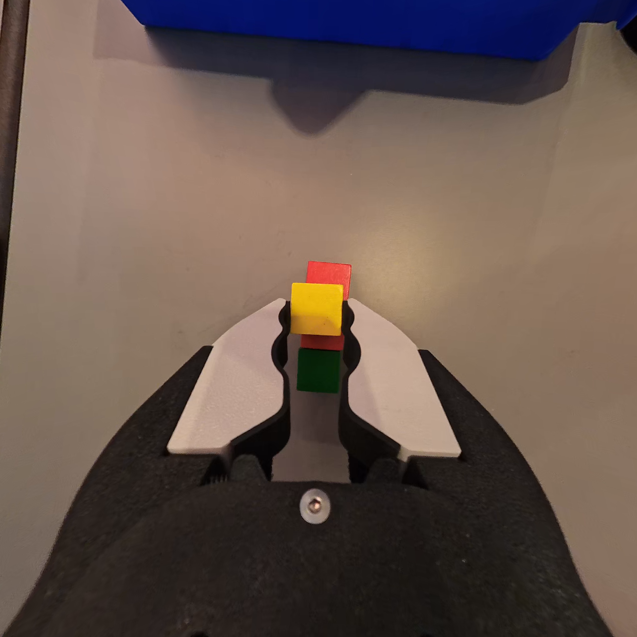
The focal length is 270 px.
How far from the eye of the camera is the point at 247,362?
3.44 inches

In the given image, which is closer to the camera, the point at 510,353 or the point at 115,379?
the point at 510,353

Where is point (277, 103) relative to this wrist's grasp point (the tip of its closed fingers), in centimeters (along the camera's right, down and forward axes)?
(-2.7, -13.7, 3.5)

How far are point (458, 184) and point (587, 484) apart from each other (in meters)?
0.204

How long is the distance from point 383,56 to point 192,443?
0.237 meters

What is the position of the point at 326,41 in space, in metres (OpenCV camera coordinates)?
(0.005, -0.179, 0.173)

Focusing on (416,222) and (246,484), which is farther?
(416,222)

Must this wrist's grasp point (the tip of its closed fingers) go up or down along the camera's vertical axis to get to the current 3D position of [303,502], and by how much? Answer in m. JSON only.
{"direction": "down", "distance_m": 0.043}

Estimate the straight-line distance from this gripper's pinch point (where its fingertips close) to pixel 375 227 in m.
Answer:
0.072

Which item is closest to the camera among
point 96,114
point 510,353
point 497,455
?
point 497,455

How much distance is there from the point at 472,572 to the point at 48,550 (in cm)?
31.3

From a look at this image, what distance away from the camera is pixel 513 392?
0.169 metres

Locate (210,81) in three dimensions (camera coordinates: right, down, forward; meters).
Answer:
(-0.074, -0.162, 0.183)

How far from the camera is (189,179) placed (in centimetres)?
18.6

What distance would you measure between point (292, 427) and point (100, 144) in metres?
0.243

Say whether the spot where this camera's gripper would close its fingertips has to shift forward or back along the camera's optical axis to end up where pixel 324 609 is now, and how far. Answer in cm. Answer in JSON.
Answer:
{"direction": "back", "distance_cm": 10.6}

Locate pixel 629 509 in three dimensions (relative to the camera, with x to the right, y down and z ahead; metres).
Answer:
(0.191, 0.117, 0.164)

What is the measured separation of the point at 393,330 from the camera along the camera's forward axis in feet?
0.342

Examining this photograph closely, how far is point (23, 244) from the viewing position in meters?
0.199

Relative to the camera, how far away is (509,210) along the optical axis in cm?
16.7

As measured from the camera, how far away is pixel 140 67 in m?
0.187

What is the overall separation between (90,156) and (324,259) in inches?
7.33

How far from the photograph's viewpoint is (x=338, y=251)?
178 millimetres

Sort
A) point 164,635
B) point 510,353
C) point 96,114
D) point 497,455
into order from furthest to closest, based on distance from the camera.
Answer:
point 96,114, point 510,353, point 497,455, point 164,635

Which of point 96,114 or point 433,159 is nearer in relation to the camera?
point 433,159

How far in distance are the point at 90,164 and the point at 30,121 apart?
0.189 feet

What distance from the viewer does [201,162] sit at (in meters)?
0.185
